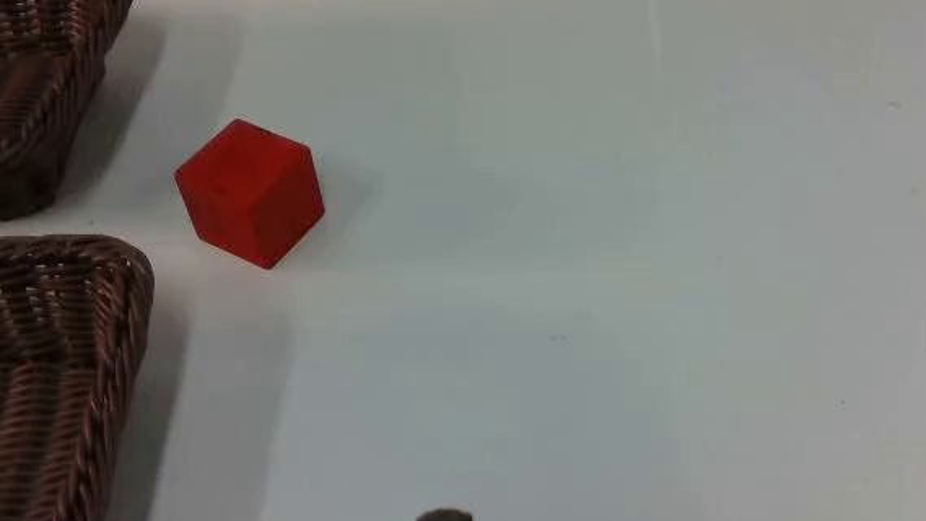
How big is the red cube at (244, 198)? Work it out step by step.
Actual span ≈ 7.5 cm
Edge pixels: (204, 239), (299, 143)
Apparent span = √((299 − 204)² + (239 − 143)²) = 135 px
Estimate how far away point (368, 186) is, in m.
0.56
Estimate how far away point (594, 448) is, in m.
0.45
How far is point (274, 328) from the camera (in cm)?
50.0
